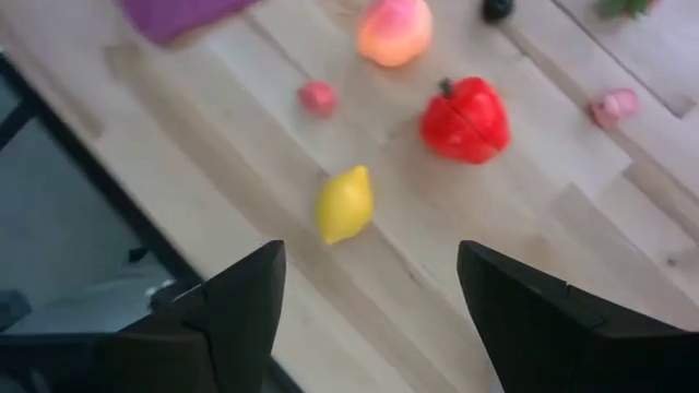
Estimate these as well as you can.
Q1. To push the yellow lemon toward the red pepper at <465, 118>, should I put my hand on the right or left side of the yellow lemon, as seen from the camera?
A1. Left

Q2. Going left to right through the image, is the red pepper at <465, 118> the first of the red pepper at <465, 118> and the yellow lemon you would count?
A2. No

